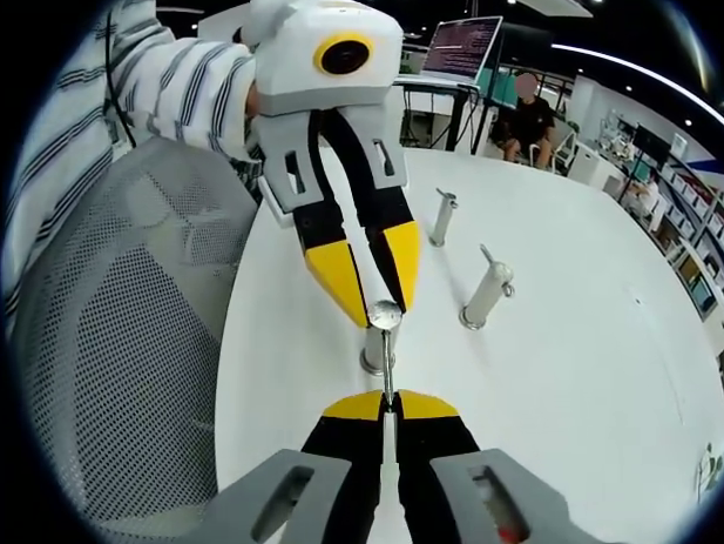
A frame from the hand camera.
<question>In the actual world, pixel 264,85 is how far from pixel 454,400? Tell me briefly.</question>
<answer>22.9 centimetres</answer>
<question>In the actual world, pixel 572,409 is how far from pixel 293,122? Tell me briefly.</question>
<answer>30.5 centimetres</answer>
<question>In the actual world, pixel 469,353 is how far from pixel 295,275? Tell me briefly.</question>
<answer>17.5 centimetres</answer>
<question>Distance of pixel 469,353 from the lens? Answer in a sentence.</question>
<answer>That's 18.3 centimetres.</answer>
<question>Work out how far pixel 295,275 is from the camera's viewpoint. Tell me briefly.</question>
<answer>About 23.8 centimetres.</answer>
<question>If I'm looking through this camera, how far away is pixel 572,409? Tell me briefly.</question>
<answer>Close to 13.5 centimetres.</answer>
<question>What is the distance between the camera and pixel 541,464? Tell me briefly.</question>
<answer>10.8 centimetres, roughly.</answer>
